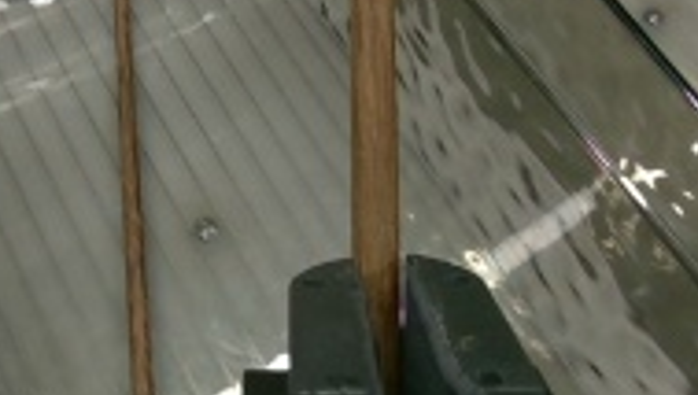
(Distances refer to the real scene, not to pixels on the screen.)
[request] Measure the spot at pixel 696,108 to the spot at pixel 522,175, straight line.
[reply] 4.4 cm
[request] Let me know the depth of the spot at pixel 53,138.
[reply] 26.2 cm
[request] Judging by depth only, is the spot at pixel 696,108 nearer to the viewer than the spot at pixel 507,227? Reply YES or NO.
[reply] YES
[request] Report the point-to-point distance between the spot at pixel 607,75 and the spot at pixel 53,112.
[reply] 17.3 cm
[request] What distance separates the spot at pixel 334,71 from the camera?
[reply] 28.3 cm
[request] how much further is the spot at pixel 53,112 than the spot at pixel 522,175 from the cam
[reply] 5.1 cm
